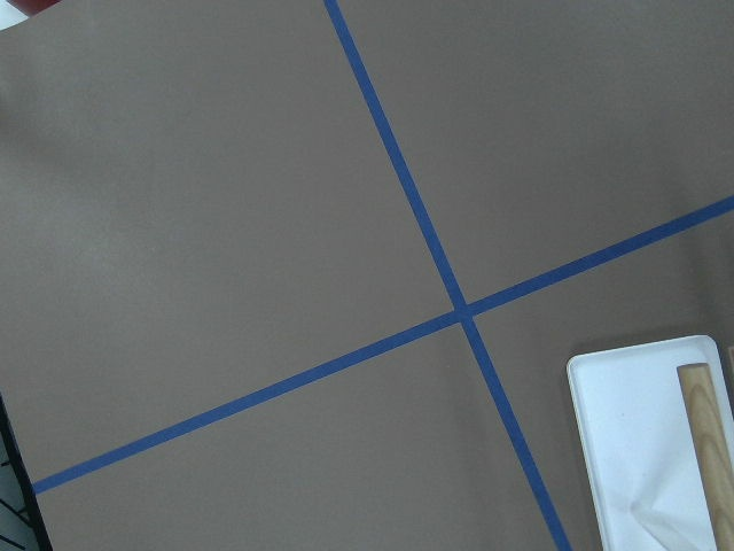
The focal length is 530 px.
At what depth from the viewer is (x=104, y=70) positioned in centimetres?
47.7

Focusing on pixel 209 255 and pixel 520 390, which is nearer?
pixel 520 390

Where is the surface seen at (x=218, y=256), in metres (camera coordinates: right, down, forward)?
(-0.126, -0.019, 0.450)

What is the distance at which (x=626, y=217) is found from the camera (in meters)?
0.41

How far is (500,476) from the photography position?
40.6 cm

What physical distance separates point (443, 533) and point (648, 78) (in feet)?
1.26

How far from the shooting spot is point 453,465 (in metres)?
0.41

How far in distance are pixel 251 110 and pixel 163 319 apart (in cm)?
19.3

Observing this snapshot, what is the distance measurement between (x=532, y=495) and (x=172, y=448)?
11.44 inches

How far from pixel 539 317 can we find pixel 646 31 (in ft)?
0.78

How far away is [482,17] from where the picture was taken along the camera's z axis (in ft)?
1.42

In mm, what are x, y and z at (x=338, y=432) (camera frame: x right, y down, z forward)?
(-23, 122, 426)

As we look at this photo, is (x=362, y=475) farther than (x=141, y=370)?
No

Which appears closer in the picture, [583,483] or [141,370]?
[583,483]

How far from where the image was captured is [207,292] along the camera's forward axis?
449 mm

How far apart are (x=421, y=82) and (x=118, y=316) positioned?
0.32 metres

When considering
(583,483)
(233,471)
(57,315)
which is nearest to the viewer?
(583,483)

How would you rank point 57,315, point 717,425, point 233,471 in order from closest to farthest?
point 717,425, point 233,471, point 57,315

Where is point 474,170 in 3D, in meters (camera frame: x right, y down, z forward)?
(0.085, -0.086, 0.425)

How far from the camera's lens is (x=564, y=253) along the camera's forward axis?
411mm

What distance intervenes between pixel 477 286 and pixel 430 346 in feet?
0.20

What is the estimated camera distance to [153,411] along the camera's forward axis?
1.469ft

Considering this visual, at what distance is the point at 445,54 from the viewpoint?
435 millimetres
